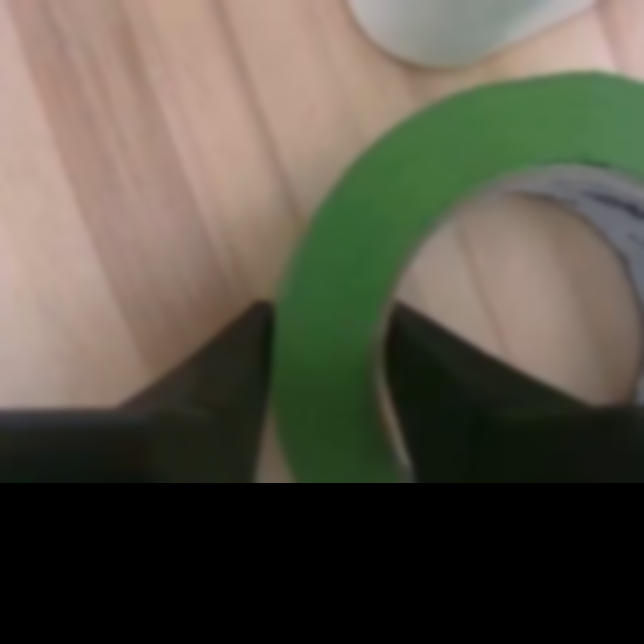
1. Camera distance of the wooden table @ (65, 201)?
10.5 centimeters
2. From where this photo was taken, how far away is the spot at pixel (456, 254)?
11.7 centimeters
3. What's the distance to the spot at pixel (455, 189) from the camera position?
8.6 centimeters
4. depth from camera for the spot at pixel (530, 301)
11.9 centimeters
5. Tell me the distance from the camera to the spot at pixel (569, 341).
12.0 centimeters
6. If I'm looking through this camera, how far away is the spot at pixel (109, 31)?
10.7 centimeters
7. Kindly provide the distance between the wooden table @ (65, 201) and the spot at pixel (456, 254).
10.2 centimeters
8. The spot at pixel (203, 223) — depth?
10.9 centimeters
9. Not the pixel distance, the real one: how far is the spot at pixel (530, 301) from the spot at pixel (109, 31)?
13.0 centimeters
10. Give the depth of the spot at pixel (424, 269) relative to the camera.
11.6 centimeters
